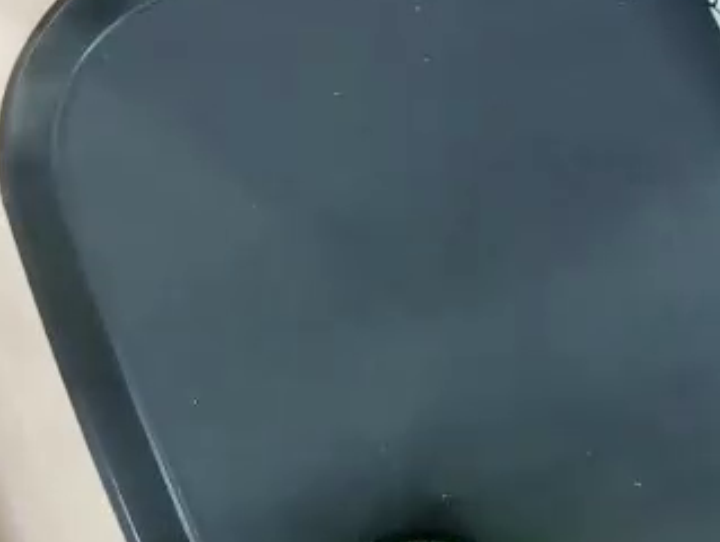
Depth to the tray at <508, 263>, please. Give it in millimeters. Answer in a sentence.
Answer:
The tray at <508, 263> lies at roughly 222 mm from the camera.
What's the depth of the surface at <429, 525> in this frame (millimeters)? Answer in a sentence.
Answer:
The camera sees the surface at <429, 525> at a depth of 221 mm.
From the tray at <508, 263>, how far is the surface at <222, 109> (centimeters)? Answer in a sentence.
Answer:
From the tray at <508, 263> to the surface at <222, 109> it is 9.4 cm.
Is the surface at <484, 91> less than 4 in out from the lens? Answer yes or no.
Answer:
No
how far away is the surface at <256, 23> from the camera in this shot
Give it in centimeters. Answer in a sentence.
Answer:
Along the camera's viewing axis, the surface at <256, 23> is 23.6 cm out.
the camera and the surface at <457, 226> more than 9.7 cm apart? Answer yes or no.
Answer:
Yes
